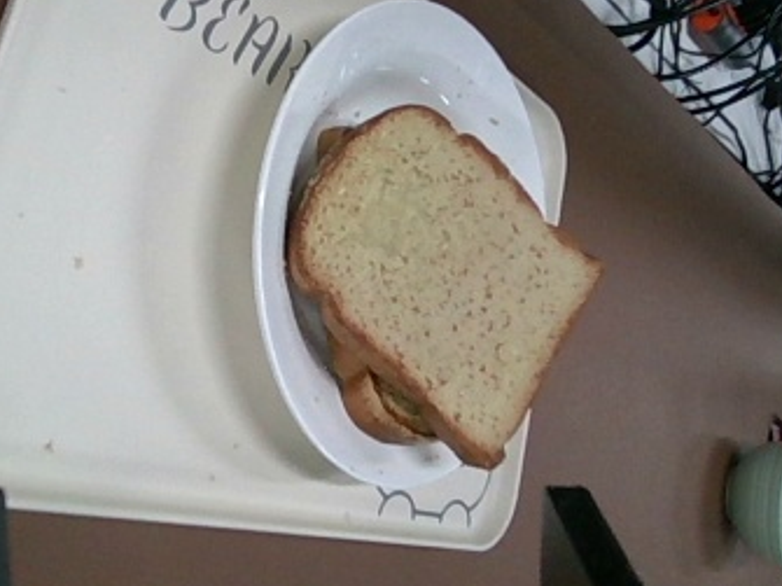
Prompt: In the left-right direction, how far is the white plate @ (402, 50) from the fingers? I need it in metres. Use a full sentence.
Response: Seen from the wrist camera, the white plate @ (402, 50) is offset from the fingertips by 0.043 m to the right.

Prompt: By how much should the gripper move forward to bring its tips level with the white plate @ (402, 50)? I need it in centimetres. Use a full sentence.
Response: Along the tool axis, the white plate @ (402, 50) sits beyond the tool tip by 28.7 cm.

